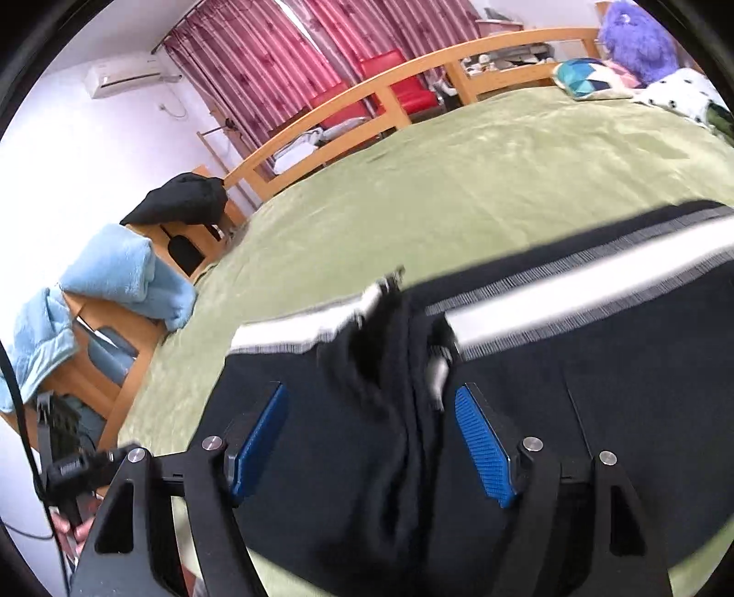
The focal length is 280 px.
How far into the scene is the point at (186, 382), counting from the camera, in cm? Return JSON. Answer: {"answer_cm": 46.2}
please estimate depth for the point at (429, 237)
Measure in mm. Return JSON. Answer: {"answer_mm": 361}
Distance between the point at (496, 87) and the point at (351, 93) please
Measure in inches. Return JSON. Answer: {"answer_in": 21.3}
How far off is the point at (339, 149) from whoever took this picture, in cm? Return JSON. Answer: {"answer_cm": 97.1}
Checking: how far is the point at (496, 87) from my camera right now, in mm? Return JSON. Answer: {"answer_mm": 717}
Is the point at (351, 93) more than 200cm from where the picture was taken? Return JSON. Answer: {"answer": false}
